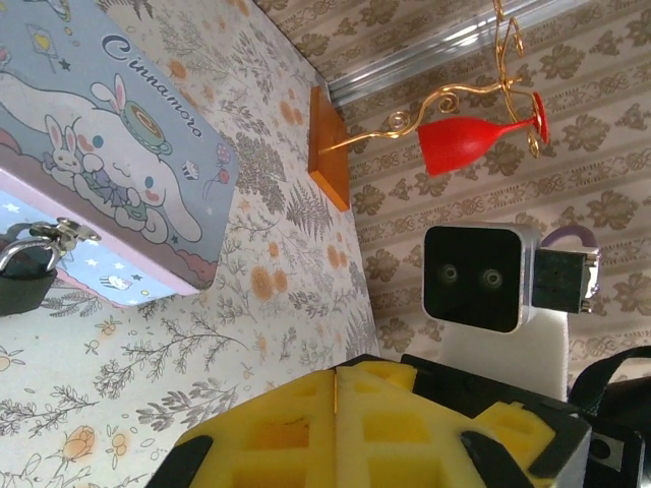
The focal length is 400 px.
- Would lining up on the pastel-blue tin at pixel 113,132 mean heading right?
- no
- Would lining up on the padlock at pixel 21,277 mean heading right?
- no
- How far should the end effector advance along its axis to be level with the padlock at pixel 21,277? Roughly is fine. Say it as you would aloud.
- one hundred four millimetres
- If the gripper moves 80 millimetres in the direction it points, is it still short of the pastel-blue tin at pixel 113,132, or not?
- yes
